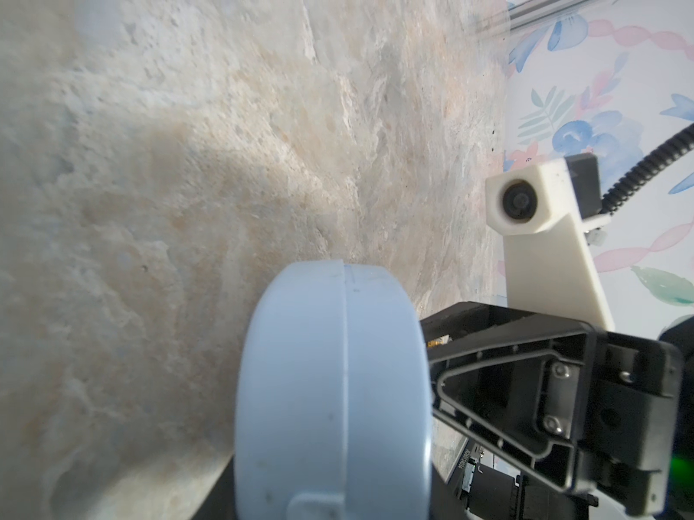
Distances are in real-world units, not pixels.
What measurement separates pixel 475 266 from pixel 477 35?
0.30 metres

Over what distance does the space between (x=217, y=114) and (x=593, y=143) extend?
734 millimetres

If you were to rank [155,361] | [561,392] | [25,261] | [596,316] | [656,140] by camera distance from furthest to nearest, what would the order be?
[656,140]
[596,316]
[561,392]
[155,361]
[25,261]

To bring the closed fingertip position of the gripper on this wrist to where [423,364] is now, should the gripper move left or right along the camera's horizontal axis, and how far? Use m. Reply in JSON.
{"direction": "right", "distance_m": 0.021}

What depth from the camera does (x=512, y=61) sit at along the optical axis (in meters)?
0.67

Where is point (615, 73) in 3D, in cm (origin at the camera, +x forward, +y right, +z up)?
(57.7, 49.6, 32.4)

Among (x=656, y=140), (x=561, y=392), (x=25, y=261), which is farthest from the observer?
(x=656, y=140)

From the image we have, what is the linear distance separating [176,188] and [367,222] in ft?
0.40

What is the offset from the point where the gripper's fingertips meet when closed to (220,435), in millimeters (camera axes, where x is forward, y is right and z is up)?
(16, -44, -13)

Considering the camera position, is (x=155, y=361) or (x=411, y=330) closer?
(x=411, y=330)

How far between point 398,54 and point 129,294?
23.0cm

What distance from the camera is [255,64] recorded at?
0.12 meters

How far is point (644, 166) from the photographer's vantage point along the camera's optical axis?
15.1 cm

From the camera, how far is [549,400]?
0.13 metres

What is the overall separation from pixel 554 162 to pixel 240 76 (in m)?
0.15

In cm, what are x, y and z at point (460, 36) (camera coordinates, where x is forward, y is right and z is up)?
(34.3, 12.8, 23.9)

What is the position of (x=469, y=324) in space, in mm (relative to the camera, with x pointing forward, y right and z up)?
(166, 67, -34)

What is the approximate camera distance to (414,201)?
0.848 feet

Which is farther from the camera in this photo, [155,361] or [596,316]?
[596,316]

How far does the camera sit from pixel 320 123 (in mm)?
153

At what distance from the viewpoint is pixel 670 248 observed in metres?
0.54

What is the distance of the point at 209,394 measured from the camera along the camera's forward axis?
0.11 metres

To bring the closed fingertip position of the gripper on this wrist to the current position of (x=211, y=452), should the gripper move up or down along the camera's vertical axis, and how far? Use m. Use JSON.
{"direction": "down", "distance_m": 0.017}

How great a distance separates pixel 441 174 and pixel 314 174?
0.663 ft

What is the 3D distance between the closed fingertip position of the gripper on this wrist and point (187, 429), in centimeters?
5.2

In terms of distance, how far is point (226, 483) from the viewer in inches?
2.40

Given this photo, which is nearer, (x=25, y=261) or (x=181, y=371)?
(x=25, y=261)
